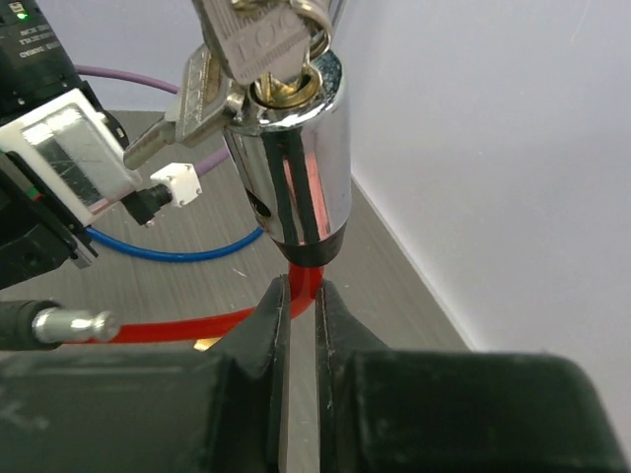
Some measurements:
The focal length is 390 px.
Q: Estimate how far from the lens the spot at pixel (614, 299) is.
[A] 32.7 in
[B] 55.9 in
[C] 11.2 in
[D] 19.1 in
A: [D] 19.1 in
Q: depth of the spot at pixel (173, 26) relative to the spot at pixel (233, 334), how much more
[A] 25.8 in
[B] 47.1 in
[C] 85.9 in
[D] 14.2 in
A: [A] 25.8 in
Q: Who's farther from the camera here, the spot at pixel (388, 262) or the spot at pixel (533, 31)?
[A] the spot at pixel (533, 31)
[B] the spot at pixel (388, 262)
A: [B] the spot at pixel (388, 262)
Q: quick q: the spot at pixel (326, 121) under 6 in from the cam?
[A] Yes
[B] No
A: [A] Yes
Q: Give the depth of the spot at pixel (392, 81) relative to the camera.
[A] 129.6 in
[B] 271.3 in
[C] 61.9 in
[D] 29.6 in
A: [D] 29.6 in
